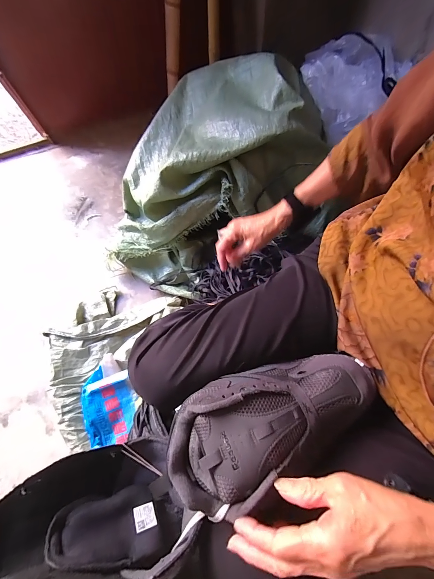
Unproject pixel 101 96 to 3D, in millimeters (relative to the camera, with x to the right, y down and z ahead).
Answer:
(-457, -761, 1094)

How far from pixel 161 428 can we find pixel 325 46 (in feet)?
3.444

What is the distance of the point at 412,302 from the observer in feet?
0.926

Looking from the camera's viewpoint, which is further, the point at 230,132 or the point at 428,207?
the point at 230,132

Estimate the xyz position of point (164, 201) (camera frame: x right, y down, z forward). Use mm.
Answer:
(-134, -225, 708)

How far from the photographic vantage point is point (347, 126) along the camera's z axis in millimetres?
660

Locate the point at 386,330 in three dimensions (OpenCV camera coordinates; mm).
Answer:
(186, 45, 301)

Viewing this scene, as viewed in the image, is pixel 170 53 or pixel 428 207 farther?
pixel 170 53

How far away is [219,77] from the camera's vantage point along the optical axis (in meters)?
0.733

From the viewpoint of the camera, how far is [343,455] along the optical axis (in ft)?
1.020

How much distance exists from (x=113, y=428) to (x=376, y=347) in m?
0.517

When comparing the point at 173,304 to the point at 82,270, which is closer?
the point at 173,304

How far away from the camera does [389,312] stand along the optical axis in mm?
298

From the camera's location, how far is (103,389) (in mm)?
573

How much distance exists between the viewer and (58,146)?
3.435 ft

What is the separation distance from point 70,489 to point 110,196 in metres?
0.885

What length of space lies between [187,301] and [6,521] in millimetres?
564

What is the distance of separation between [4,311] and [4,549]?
0.726 m

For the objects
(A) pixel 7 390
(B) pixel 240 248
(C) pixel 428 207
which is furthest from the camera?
(A) pixel 7 390

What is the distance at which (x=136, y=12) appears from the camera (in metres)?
0.912

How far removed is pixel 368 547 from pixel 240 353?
7.61 inches

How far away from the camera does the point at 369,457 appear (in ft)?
1.013

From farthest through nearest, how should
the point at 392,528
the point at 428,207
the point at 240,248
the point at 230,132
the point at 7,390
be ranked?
the point at 7,390
the point at 230,132
the point at 240,248
the point at 428,207
the point at 392,528
